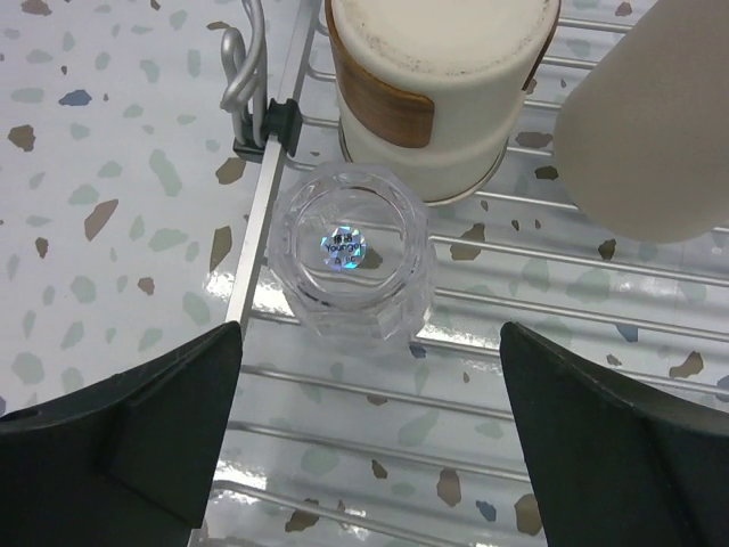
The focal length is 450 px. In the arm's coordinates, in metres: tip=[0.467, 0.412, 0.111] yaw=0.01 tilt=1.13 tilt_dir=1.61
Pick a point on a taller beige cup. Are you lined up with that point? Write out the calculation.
Taller beige cup: at (641, 136)
Where the gripper would land if it went straight down: (369, 334)
Error right in the picture ≈ 0.092 m
Error up in the picture ≈ 0.065 m
Picture right, in the arm's axes = (cos(yaw), sin(yaw)) = (cos(0.01), sin(0.01)) = (1.000, 0.010)
Picture up, in the arm's axes = (-sin(yaw), cos(yaw)) = (-0.010, 1.000)
Move = error right × picture right + error up × picture up = 0.092 × (1.000, 0.010) + 0.065 × (-0.010, 1.000) = (0.091, 0.066) m
Goal = tip + move = (0.467, 0.412) + (0.091, 0.066) = (0.558, 0.478) m
Distance to move = √(0.091² + 0.066²) = 0.112 m
Lined up (within 0.02 m)? 0.112 ≥ 0.02, so no
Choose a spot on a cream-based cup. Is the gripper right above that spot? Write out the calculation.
Cream-based cup: at (434, 73)
Where the gripper would land if it went straight down: (369, 334)
Error right in the picture ≈ 0.020 m
Error up in the picture ≈ 0.064 m
Picture right, in the arm's axes = (cos(yaw), sin(yaw)) = (cos(0.01), sin(0.01)) = (1.000, 0.010)
Picture up, in the arm's axes = (-sin(yaw), cos(yaw)) = (-0.010, 1.000)
Move = error right × picture right + error up × picture up = 0.020 × (1.000, 0.010) + 0.064 × (-0.010, 1.000) = (0.019, 0.064) m
Goal = tip + move = (0.467, 0.412) + (0.019, 0.064) = (0.486, 0.476) m
Distance to move = √(0.019² + 0.064²) = 0.067 m
Lined up (within 0.02 m)? 0.067 ≥ 0.02, so no
